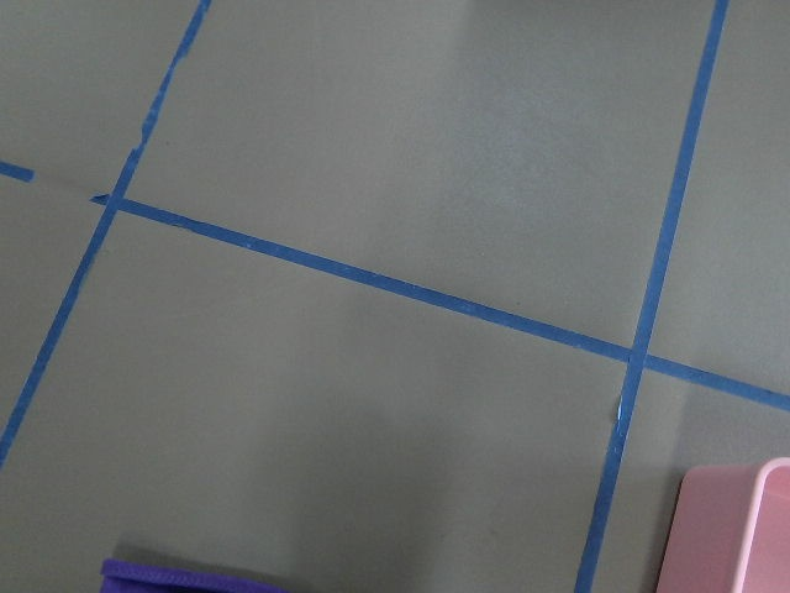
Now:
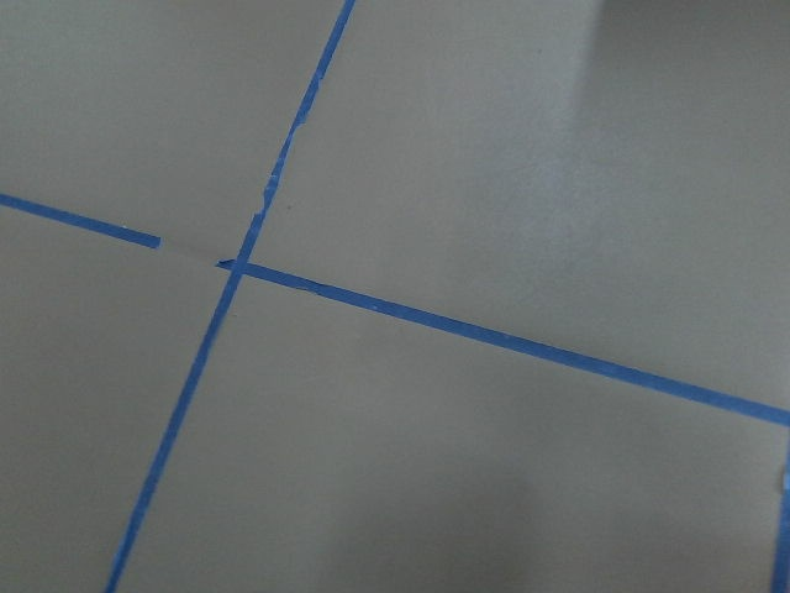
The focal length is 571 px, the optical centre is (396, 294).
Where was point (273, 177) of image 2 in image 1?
[152, 111]
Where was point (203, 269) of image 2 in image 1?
[76, 204]
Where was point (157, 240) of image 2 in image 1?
[30, 173]
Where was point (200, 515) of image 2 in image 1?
[70, 446]
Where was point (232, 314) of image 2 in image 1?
[106, 250]
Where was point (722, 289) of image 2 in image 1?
[581, 234]
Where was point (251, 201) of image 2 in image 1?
[128, 136]
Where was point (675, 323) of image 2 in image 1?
[535, 265]
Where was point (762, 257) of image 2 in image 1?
[620, 204]
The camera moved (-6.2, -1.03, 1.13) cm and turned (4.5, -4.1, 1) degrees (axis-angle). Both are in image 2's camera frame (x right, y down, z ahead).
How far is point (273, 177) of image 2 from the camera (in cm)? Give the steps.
Match in image 1: (152, 111)
Lens distortion: small
With the camera's turn undone = (152, 111) rotated by (-4.5, 4.1, -1) degrees = (201, 167)
Shift in x = 201 - 273 = -72 px
Pixels from centre = 201 - 396 = -195 px
Depth = (focal length * move right - pixels from centre * move ahead) / shift = (571 * (-6.2) - (-195) * 1.13) / (-72) = (-3540.2 - (-220.35)) / (-72) = -3319.85 / (-72) = 46.1 cm
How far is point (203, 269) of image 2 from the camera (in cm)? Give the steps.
Match in image 1: (76, 204)
Lens distortion: small
With the camera's turn undone = (76, 204) rotated by (-4.5, 4.1, -1) degrees = (129, 257)
Shift in x = 129 - 203 = -74 px
Pixels from centre = 129 - 396 = -267 px
Depth = (focal length * move right - pixels from centre * move ahead) / shift = (571 * (-6.2) - (-267) * 1.13) / (-74) = (-3540.2 - (-301.71)) / (-74) = -3238.49 / (-74) = 43.8 cm
